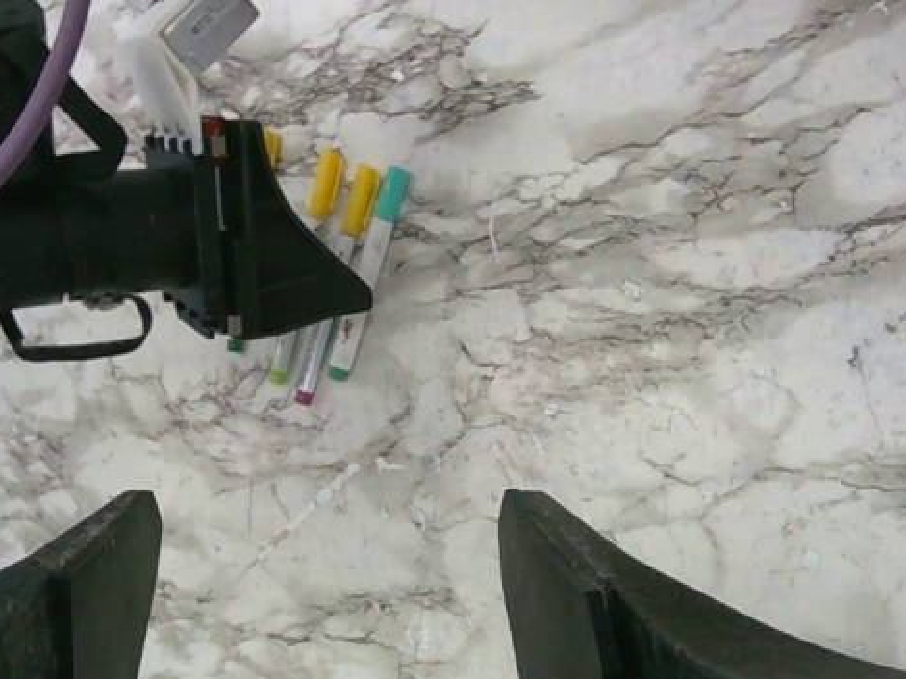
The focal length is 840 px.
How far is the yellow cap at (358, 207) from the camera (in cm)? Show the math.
Physical span: about 4.0 cm
Edge pixels: (350, 236), (371, 168)
Span in the image = sqrt((371 - 350)^2 + (236 - 168)^2) = 71 px
Depth = focal length * physical span / span in the image = 840 * 4.0 / 71 = 47.3 cm
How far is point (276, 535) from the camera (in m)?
0.49
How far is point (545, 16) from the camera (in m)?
0.43
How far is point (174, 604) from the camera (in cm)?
53.4
